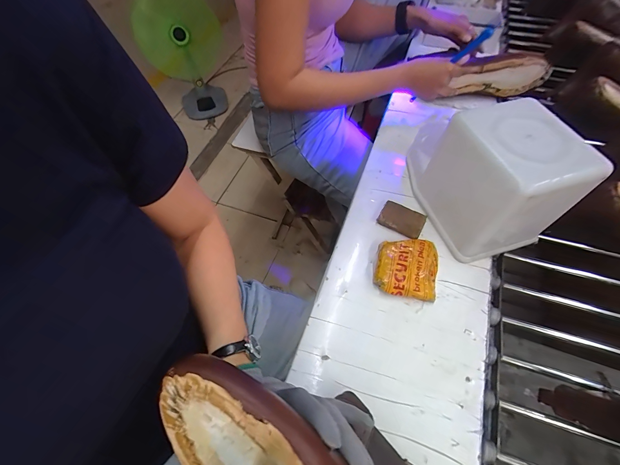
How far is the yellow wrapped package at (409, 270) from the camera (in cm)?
43.2
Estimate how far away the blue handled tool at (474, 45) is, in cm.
50.7
